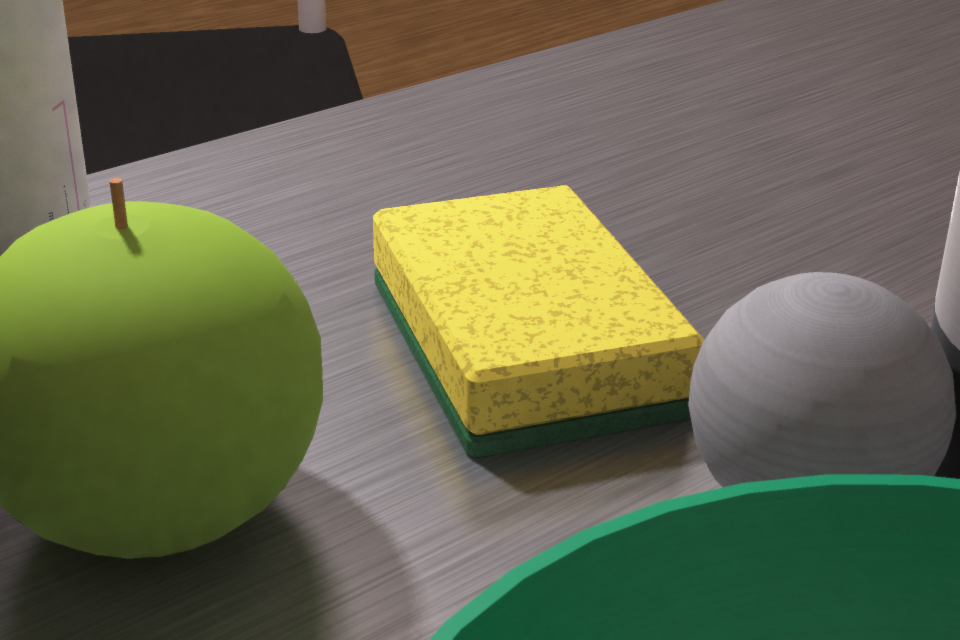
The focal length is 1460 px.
1. Which is closer to where the photo was taken from, the sponge located at (532, 320) or the ball located at (821, 384)?
ball
2. Determine whether the surface at (906, 357) is positioned at a distance of less than 26 inches from the camera. Yes or no?
yes
3. What's the camera depth reading for the surface at (480, 23) in inches? Number only.
115.4
4. the depth at the surface at (531, 620) in inches? Number only.
9.2
